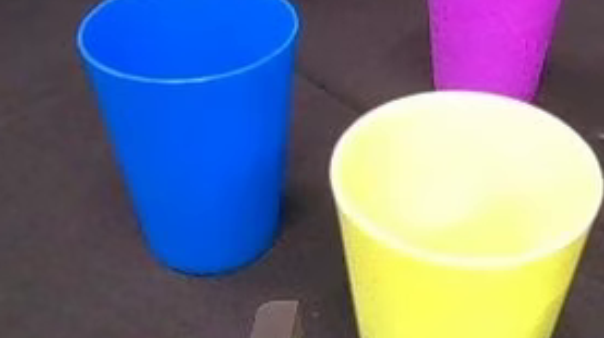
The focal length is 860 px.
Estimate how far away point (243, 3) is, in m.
0.281
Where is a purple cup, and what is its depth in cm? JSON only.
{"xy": [502, 16], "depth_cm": 32.7}
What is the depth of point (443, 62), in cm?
35.3
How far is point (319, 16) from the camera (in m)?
0.428
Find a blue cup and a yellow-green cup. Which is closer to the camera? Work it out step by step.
Blue cup: at (186, 55), depth ≈ 29.0 cm
Yellow-green cup: at (467, 192), depth ≈ 23.5 cm
Compare the depths: 23.5 < 29.0
Closer: yellow-green cup
